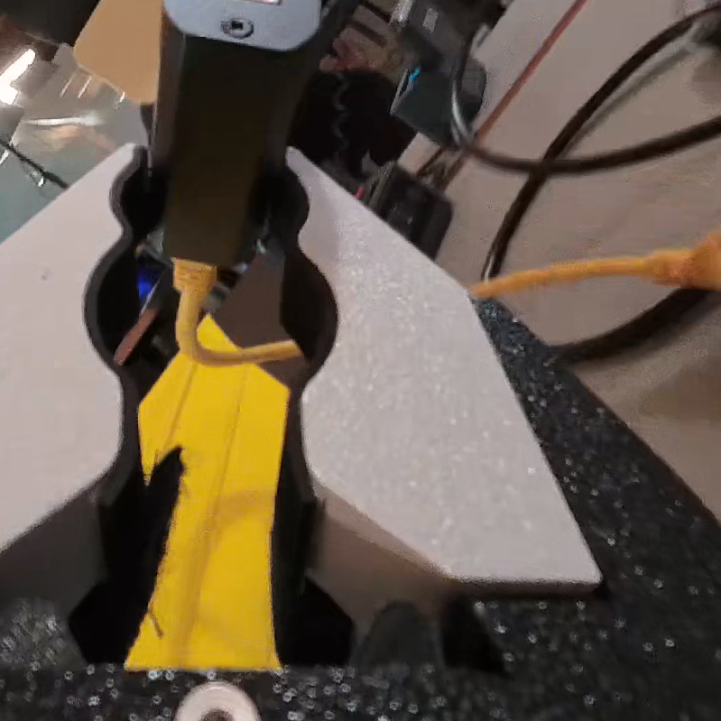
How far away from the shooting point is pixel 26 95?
1516 mm

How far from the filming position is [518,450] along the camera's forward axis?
8.2cm

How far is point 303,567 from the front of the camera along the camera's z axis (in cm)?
8.2

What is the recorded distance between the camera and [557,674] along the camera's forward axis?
6.6cm

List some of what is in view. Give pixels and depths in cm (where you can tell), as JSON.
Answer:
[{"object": "yellow cord", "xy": [646, 269]}, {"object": "black switch", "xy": [234, 74], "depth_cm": 9.3}]

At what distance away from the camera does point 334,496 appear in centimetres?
7.4

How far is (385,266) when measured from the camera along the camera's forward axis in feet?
0.34

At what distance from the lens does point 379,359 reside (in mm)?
89

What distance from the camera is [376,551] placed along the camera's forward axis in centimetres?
7.2
